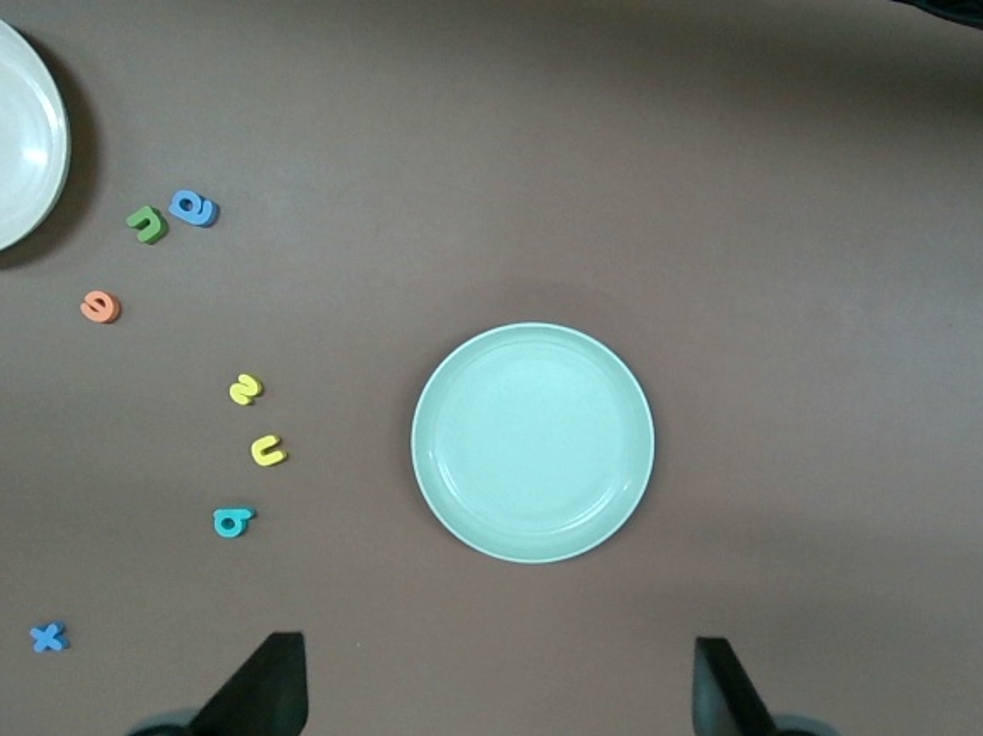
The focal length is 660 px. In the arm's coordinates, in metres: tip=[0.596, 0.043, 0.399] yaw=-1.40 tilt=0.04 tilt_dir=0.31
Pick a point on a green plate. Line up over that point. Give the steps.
Green plate: at (532, 425)
Where the gripper would land: (535, 447)
Error right in the picture ≈ -0.002 m
Error up in the picture ≈ 0.019 m
Picture right, in the arm's axes = (cos(yaw), sin(yaw)) = (cos(-1.40), sin(-1.40)) = (0.170, -0.985)
Picture up, in the arm's axes = (-sin(yaw), cos(yaw)) = (0.985, 0.170)
Move = error right * picture right + error up * picture up = -0.002 * (0.170, -0.985) + 0.019 * (0.985, 0.170) = (0.018, 0.005) m
Goal = tip + move = (0.596, 0.043) + (0.018, 0.005) = (0.614, 0.048) m
Length of the move = sqrt(0.018^2 + 0.005^2) = 0.019 m
Lined up before the move (within 0.02 m)? 0.019 < 0.02, so yes
